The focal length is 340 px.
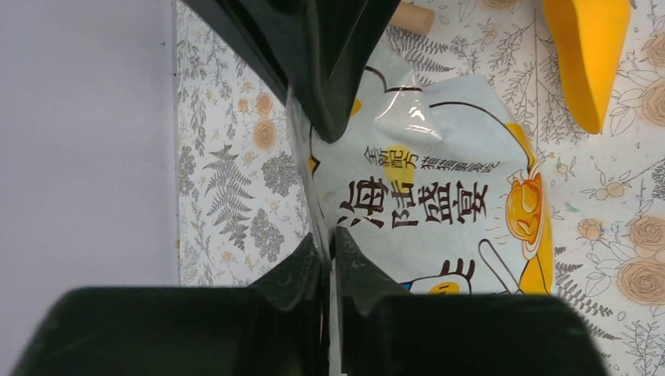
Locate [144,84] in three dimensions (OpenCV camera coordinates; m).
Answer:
(-0.297, -0.167, 0.524)

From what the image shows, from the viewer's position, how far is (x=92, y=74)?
0.458 meters

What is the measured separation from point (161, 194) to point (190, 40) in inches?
9.87

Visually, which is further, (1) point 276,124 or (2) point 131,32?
(2) point 131,32

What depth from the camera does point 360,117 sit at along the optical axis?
155 millimetres

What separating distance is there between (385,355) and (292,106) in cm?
8.6

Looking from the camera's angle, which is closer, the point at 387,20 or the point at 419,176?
the point at 387,20

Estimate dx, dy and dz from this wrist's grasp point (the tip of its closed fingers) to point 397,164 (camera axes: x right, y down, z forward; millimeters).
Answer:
(34, -32, 20)

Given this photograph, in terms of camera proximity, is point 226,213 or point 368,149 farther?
point 226,213

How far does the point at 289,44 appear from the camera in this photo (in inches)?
3.02

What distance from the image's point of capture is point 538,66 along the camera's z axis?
0.305 meters

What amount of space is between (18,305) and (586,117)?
2.024 feet

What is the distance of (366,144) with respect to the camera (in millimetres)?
157

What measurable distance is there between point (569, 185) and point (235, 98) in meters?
0.416

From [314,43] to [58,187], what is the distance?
1.624 feet

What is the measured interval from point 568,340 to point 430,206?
154 mm

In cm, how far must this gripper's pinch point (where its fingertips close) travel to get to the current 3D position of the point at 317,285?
6.2

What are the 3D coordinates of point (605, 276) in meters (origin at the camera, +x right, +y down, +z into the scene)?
(0.237, 0.074, 0.290)

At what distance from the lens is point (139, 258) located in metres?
0.525

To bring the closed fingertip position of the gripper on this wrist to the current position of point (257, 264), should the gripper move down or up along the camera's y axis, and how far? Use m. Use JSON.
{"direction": "down", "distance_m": 0.085}

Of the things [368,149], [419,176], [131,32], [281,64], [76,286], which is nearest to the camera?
[281,64]

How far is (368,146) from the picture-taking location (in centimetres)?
15.8

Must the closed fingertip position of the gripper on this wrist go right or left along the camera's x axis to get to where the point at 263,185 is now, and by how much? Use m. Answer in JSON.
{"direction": "left", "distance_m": 0.096}

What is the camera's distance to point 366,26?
107 millimetres

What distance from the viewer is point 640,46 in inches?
10.68

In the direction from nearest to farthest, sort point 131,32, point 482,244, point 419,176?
point 419,176, point 482,244, point 131,32

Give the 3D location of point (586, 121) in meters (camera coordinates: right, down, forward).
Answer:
(0.199, -0.055, 0.262)
